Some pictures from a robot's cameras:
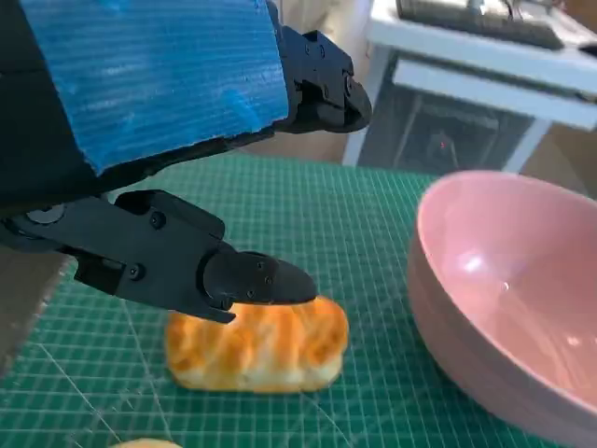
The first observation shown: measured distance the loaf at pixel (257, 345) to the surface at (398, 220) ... 26.1 centimeters
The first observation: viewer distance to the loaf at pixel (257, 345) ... 22.0 centimeters
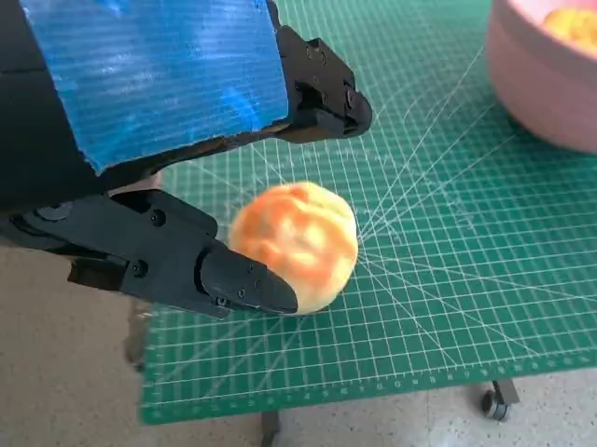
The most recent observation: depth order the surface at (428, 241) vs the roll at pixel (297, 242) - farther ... the surface at (428, 241)
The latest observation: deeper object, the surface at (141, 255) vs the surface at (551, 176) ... the surface at (551, 176)
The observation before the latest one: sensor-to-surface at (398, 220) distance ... 42.5 centimeters
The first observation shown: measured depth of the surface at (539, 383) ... 16.6 centimeters
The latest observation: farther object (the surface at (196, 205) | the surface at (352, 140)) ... the surface at (352, 140)
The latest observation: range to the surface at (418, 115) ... 30.8 centimeters
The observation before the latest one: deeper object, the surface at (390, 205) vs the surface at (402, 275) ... the surface at (390, 205)
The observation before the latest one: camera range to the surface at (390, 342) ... 29.0 centimeters
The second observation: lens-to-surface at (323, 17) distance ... 38.9 centimeters
